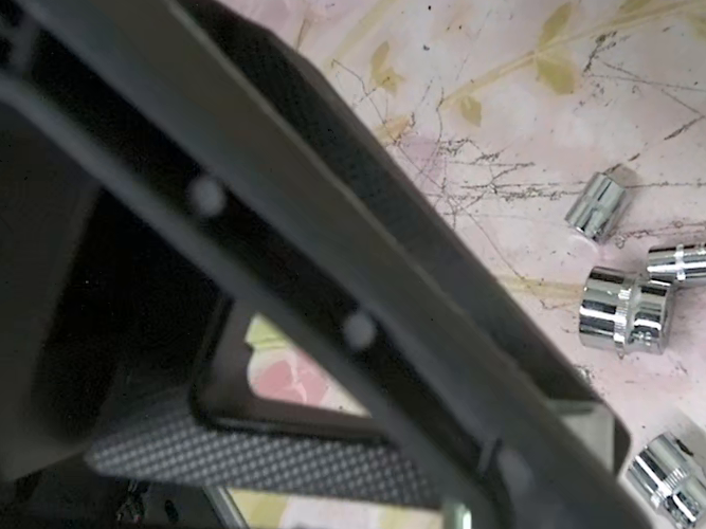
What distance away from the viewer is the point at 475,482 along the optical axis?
0.203 ft

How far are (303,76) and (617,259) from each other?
9.01 inches

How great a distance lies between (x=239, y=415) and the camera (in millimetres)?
116

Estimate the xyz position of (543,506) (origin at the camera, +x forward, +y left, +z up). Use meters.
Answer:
(0.062, -0.017, -0.020)

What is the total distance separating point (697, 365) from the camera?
0.867 feet

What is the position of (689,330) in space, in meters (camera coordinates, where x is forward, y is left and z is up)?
(0.271, -0.138, -0.025)

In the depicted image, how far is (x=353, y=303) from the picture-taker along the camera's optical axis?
6.3cm

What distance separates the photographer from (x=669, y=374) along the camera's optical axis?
27.1 centimetres

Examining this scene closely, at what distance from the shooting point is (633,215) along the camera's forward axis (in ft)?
0.983

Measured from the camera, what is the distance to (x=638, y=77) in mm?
316

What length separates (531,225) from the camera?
0.333 meters

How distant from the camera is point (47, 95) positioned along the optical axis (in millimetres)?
58

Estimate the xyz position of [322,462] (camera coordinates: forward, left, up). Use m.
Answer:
(0.108, 0.003, -0.027)
